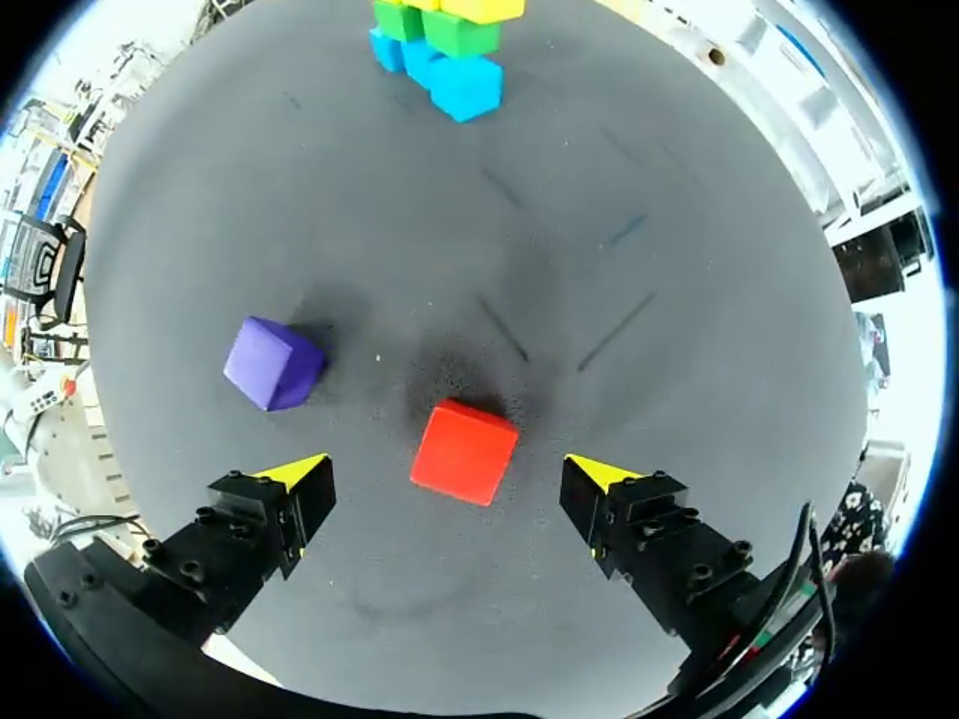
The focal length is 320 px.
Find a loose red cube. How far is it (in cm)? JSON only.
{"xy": [465, 451], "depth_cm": 10.1}
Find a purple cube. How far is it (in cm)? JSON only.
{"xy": [271, 361], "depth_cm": 10.8}
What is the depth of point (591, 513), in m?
0.081
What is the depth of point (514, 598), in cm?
12.3
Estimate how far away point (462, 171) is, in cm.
14.2
